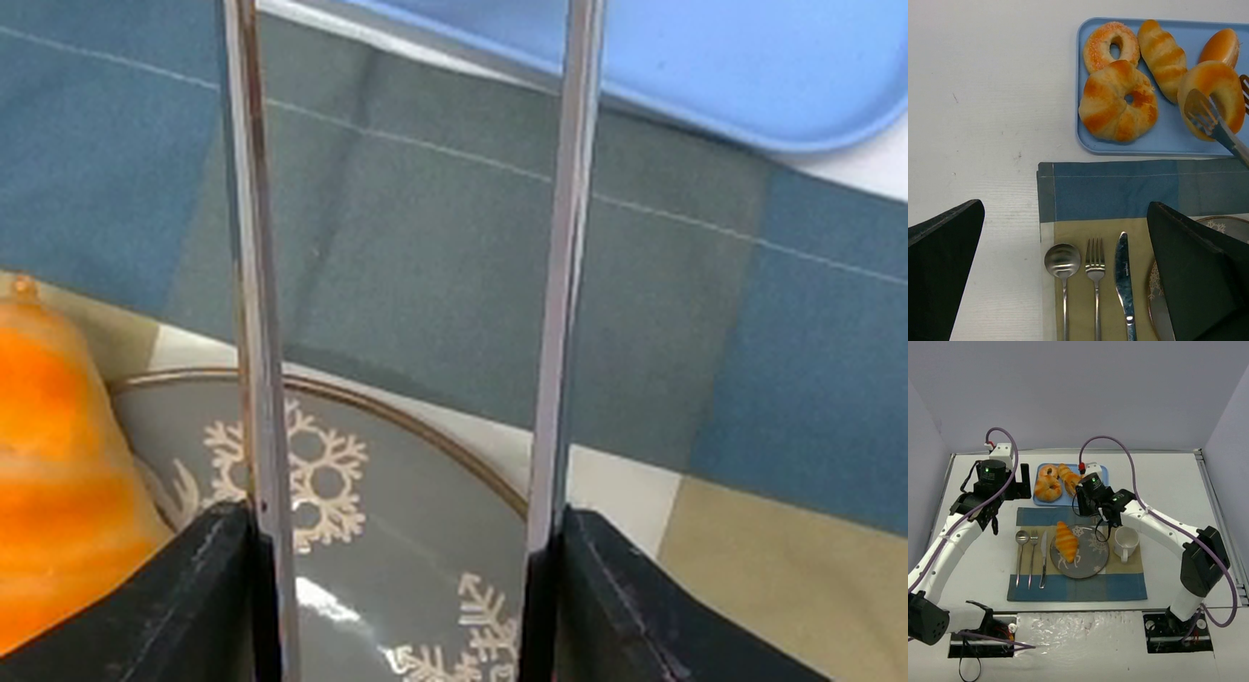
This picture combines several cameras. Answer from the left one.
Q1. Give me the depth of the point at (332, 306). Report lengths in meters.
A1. 0.288 meters

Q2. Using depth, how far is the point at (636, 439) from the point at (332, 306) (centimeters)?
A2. 8.3 centimeters

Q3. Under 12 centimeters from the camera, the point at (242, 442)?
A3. no

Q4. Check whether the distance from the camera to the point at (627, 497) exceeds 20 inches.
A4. no

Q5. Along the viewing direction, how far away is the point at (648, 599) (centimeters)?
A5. 10.8 centimeters

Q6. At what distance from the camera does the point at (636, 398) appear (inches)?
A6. 11.4 inches

